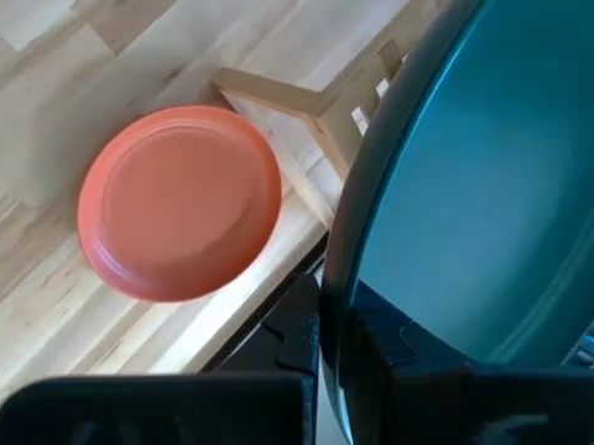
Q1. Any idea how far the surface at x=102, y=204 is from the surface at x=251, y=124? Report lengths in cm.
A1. 16.1 centimeters

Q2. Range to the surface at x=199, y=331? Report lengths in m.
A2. 0.481 meters

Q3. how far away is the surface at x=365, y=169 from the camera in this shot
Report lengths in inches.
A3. 3.3 inches

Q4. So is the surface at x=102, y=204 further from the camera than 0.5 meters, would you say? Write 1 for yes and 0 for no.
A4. 0

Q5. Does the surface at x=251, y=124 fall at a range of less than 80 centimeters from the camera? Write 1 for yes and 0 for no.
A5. 1

